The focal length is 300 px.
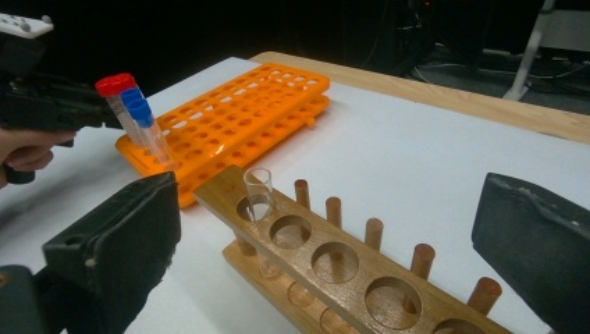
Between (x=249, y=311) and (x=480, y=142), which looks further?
(x=480, y=142)

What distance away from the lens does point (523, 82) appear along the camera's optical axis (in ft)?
4.642

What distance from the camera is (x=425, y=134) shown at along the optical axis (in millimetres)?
350

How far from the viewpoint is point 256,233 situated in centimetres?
16.5

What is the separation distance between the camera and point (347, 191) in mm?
297

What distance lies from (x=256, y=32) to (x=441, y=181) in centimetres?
149.3

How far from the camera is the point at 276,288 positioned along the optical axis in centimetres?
21.4

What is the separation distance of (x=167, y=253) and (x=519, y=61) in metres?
2.249

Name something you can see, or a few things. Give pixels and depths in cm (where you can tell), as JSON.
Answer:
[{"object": "orange rack", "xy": [244, 118], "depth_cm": 33.6}, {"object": "wooden rack", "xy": [348, 272]}]

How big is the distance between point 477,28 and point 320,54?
0.762m

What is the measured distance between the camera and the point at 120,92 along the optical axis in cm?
25.7

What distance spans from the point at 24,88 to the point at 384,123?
14.71 inches

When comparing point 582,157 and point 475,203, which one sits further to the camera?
point 582,157

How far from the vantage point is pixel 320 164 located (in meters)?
0.333

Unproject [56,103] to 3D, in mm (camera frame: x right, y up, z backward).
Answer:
(-215, 57, -271)

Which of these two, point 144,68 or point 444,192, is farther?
point 144,68

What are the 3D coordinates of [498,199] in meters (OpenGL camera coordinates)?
(0.051, -0.008, -0.076)

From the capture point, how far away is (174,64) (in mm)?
1169
